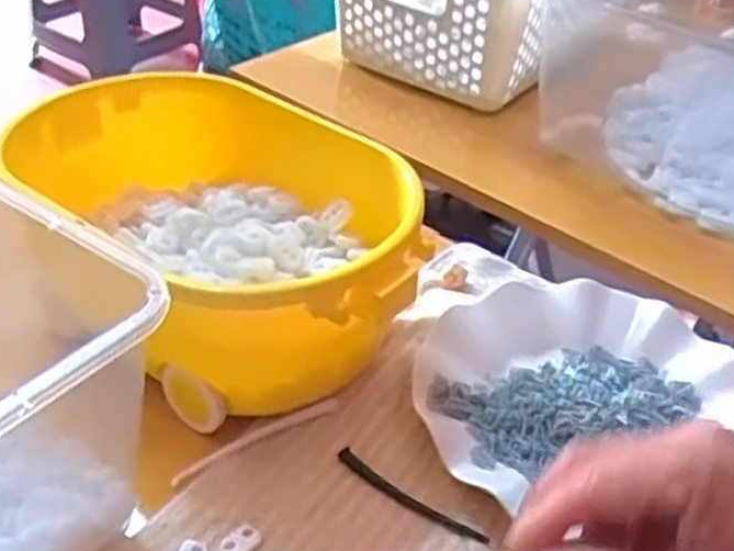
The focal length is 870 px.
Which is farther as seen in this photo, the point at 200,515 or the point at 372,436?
the point at 372,436

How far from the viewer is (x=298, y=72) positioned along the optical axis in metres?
0.809

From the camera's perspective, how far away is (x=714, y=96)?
764 mm

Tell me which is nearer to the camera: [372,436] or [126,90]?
[372,436]

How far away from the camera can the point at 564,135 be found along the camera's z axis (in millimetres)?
694

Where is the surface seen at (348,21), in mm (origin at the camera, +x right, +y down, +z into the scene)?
(-17, -229, 794)

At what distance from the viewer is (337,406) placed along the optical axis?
1.513 feet

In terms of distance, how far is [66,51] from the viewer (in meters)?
1.815

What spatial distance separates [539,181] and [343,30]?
0.833 feet

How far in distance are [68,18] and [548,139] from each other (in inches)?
54.54

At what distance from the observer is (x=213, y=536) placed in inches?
15.64

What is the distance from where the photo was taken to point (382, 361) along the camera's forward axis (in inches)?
19.45

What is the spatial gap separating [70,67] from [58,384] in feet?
5.691

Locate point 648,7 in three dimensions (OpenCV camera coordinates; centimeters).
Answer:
(33.9, -32.2, 104.7)

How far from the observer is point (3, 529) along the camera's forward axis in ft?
1.214

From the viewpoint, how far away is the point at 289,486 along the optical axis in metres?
0.424

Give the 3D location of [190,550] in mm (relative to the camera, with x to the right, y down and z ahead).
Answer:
(-79, 124, 387)

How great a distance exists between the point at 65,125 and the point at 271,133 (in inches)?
4.83

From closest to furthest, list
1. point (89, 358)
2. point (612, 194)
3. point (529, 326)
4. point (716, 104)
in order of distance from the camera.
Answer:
point (89, 358) < point (529, 326) < point (612, 194) < point (716, 104)

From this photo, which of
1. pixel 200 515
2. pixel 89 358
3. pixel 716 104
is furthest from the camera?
pixel 716 104

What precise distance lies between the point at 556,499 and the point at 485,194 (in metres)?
0.385

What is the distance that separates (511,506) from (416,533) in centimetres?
4.8

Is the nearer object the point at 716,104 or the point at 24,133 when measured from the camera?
the point at 24,133
